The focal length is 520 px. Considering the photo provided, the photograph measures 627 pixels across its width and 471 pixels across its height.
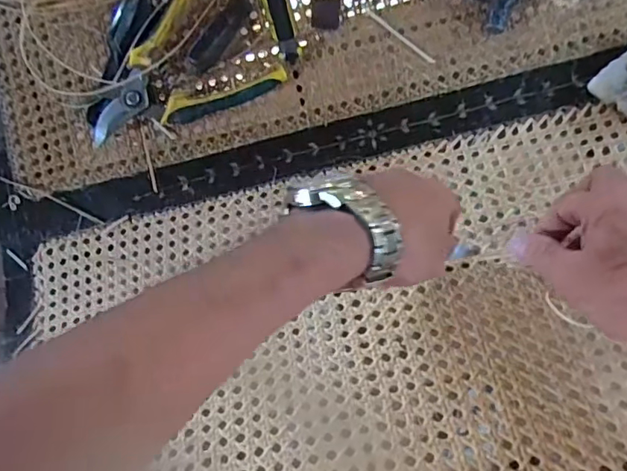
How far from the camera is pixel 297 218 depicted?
274 millimetres

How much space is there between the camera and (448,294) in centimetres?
39.5

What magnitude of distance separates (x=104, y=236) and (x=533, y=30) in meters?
0.430

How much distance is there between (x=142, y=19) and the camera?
0.487 m

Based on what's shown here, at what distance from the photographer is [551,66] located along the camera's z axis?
45.3 cm

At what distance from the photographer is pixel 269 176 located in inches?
18.96

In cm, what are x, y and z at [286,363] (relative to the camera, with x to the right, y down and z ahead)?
(-2.0, 9.7, 39.5)

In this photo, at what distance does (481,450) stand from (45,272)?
0.413m

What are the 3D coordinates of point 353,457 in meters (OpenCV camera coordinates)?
(0.027, 0.151, 0.351)

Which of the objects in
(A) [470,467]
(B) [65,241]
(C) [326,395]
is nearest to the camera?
(A) [470,467]

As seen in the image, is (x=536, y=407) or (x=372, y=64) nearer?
(x=536, y=407)

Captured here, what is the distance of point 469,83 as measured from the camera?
0.463 m

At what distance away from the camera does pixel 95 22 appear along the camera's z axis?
20.44 inches

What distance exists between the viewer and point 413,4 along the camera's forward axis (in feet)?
1.543

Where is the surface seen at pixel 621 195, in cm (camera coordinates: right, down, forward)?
(19.1, -2.5, 32.3)

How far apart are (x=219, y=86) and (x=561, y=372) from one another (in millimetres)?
372

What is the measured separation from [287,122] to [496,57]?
0.194 meters

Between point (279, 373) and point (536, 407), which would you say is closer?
point (536, 407)

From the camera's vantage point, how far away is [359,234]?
0.263 meters

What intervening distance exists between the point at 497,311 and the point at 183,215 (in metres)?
0.289

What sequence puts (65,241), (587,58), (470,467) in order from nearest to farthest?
1. (470,467)
2. (587,58)
3. (65,241)

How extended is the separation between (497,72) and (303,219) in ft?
0.933

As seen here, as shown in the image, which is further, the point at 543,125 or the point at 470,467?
the point at 543,125
